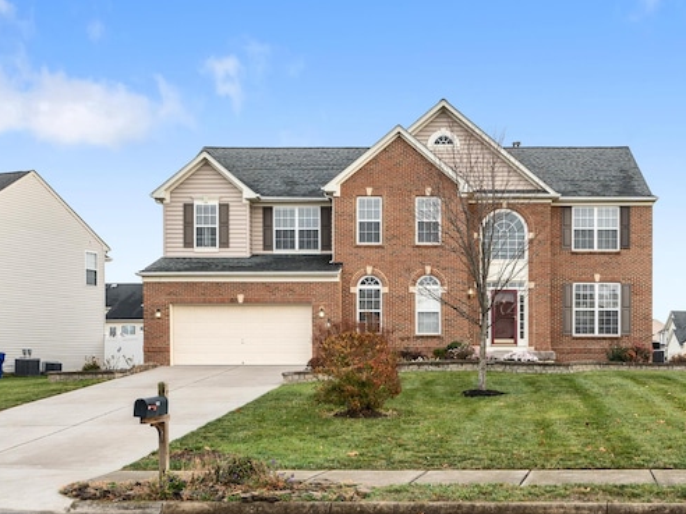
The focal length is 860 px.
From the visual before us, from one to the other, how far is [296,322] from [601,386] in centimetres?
1249

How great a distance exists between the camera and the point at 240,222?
108ft

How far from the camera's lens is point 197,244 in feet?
108

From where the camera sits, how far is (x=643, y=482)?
10.4 m

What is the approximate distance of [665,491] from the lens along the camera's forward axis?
9.75m

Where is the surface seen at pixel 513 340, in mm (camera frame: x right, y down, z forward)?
(6296, 3082, 31611)

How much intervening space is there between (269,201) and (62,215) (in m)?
13.0

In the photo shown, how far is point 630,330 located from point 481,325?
12.7 metres

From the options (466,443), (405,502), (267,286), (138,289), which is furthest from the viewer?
(138,289)

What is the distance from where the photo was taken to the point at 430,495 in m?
9.93

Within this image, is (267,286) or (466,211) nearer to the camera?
(466,211)

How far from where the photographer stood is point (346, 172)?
31.3 metres

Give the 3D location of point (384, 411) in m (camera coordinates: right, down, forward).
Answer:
(0.86, 3.23, 17.94)

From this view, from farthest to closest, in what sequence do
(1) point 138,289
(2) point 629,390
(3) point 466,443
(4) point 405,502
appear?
1. (1) point 138,289
2. (2) point 629,390
3. (3) point 466,443
4. (4) point 405,502

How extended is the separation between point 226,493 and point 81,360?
1322 inches

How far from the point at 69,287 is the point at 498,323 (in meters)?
21.0

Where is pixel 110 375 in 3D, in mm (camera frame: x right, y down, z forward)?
(-7161, 3663, 26905)

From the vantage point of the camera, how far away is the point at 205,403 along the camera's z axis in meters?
20.4

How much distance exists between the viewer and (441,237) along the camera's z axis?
31.1 m

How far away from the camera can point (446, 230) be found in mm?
30714

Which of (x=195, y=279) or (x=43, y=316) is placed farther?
(x=43, y=316)

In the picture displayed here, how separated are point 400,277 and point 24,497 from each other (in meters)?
21.1

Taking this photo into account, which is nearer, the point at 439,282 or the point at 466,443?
the point at 466,443
